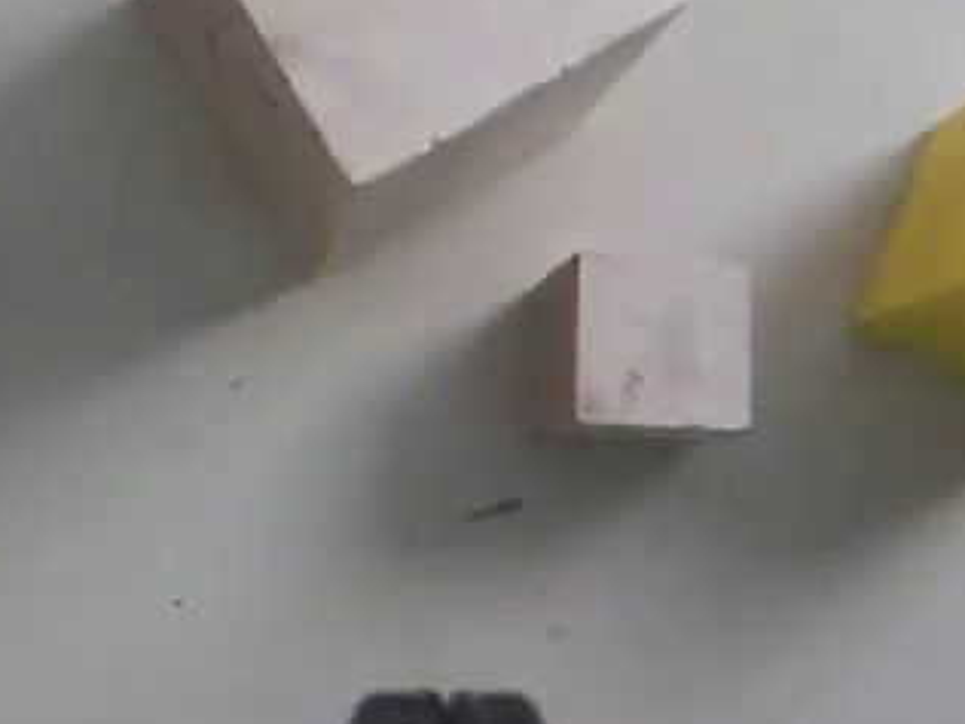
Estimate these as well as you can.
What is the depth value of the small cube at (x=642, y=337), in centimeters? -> It's about 33 centimeters away.
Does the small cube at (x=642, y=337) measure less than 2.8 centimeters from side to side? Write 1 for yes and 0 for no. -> 0
